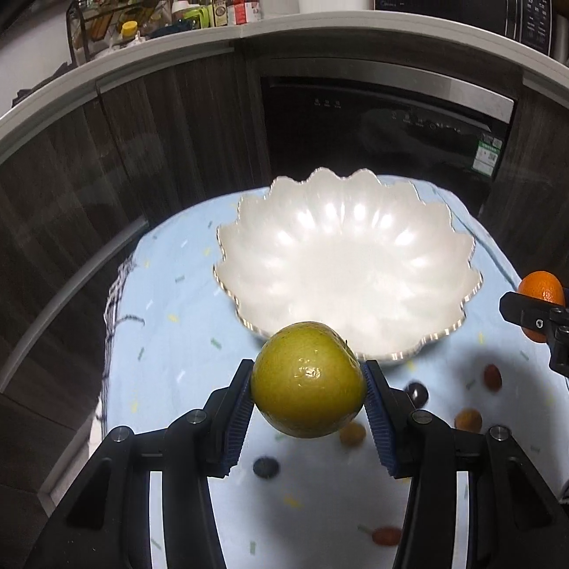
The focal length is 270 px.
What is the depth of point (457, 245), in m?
0.275
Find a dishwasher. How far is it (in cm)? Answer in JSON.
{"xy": [382, 127], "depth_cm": 47.1}
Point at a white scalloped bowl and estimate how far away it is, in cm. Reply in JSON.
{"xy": [347, 258], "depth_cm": 32.9}
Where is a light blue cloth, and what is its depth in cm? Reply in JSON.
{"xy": [172, 332], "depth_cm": 27.7}
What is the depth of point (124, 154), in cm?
39.4
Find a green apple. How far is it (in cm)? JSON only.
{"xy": [307, 378], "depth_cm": 8.7}
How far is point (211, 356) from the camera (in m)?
0.261
